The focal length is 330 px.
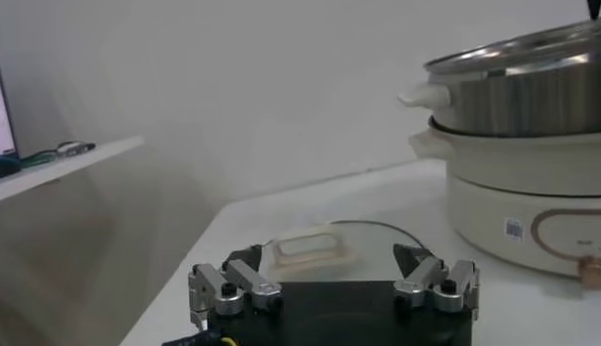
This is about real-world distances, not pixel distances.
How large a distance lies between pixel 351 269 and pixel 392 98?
0.420 metres

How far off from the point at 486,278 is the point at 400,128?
43.3 cm

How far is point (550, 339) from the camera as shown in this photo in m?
0.259

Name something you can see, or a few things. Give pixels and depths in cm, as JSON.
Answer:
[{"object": "cream oblong handle", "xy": [308, 251], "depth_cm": 42.2}]

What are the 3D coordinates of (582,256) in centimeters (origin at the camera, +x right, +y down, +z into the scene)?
(25.2, 7.4, 28.4)

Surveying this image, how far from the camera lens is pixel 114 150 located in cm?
60.3

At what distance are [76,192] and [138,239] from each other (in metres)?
0.194

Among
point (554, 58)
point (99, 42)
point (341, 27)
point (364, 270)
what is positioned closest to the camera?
point (554, 58)

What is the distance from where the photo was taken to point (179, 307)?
44.1 cm

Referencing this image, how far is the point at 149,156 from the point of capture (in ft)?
2.625

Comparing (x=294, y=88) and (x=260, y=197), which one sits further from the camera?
(x=260, y=197)

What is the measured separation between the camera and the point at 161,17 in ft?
2.312

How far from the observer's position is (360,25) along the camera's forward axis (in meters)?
0.665

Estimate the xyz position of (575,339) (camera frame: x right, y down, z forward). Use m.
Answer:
(0.218, 0.132, 0.253)

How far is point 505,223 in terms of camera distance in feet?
1.071

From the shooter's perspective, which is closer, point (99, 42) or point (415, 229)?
point (415, 229)

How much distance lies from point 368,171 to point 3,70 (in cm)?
87.6

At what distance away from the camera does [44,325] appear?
0.993 meters
